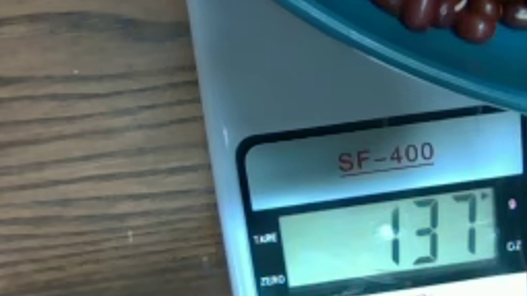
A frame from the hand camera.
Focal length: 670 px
(1) If you covered the left half of this photo with your hand, would most of the display still be visible?
Solution: yes
(2) Hit the display sideways toward the farthest side edge of the frame. Which way is that, right or left?
Solution: left
